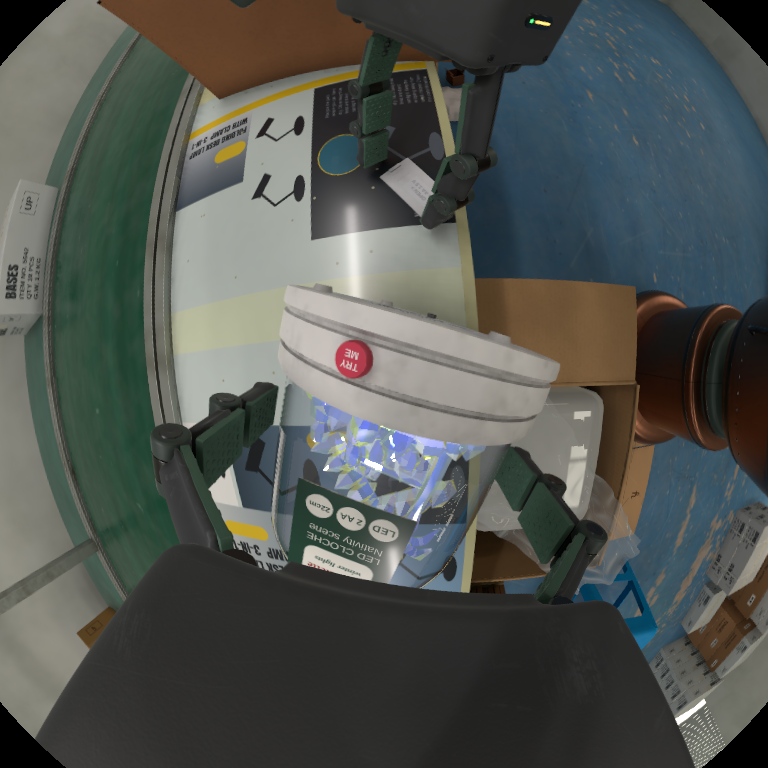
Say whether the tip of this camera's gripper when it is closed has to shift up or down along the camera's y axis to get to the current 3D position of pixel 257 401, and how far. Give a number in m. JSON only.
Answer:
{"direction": "up", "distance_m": 0.022}

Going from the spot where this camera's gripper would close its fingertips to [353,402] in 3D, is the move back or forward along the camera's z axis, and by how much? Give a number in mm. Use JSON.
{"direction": "back", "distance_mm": 66}

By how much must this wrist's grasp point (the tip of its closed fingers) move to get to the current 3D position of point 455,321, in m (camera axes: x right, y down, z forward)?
(0.051, -0.080, 0.062)

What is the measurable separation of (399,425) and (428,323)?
0.04 m

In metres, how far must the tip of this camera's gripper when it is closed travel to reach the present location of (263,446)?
0.17

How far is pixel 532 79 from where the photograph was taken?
710 millimetres

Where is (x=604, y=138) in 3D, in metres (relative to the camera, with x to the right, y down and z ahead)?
(0.924, -1.029, 0.707)

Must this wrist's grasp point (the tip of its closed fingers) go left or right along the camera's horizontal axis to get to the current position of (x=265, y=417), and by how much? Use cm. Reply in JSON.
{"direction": "left", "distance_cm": 6.8}

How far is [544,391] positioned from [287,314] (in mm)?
114

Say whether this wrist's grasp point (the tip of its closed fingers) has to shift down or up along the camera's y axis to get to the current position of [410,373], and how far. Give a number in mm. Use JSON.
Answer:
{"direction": "up", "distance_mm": 33}

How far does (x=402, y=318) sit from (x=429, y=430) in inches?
1.49

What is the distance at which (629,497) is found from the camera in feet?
2.94

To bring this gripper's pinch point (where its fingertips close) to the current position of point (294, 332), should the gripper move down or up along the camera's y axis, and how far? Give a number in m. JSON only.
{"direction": "up", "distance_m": 0.050}

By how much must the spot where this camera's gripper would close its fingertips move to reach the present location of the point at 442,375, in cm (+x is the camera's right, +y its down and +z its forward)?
(1.3, -3.3, -7.5)

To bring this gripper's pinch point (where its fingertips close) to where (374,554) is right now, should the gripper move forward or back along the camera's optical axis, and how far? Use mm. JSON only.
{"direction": "back", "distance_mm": 49}

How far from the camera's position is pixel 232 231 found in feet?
0.83

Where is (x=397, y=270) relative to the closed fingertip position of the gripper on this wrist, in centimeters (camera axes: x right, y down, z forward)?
(0.6, -12.2, 6.4)

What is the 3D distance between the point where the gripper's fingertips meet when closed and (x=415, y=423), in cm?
7.2

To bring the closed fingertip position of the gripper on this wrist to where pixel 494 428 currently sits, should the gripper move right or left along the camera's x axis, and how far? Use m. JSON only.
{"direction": "right", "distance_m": 0.035}

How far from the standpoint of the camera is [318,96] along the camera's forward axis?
0.21 meters
